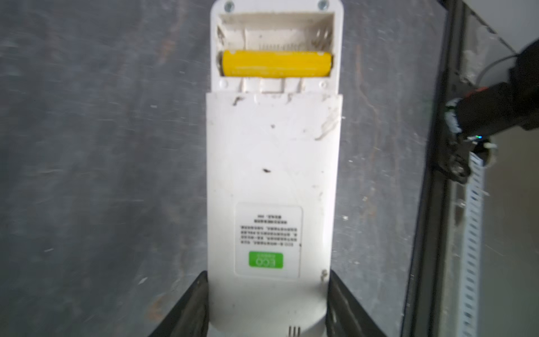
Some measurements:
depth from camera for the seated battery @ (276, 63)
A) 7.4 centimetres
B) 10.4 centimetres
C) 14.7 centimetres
A)
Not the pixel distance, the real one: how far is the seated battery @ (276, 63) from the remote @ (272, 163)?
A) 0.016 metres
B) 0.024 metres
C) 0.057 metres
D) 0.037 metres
D)
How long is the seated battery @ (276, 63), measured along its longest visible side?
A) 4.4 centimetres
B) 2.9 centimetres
A)
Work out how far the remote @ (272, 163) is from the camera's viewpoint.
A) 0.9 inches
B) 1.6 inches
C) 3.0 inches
C)
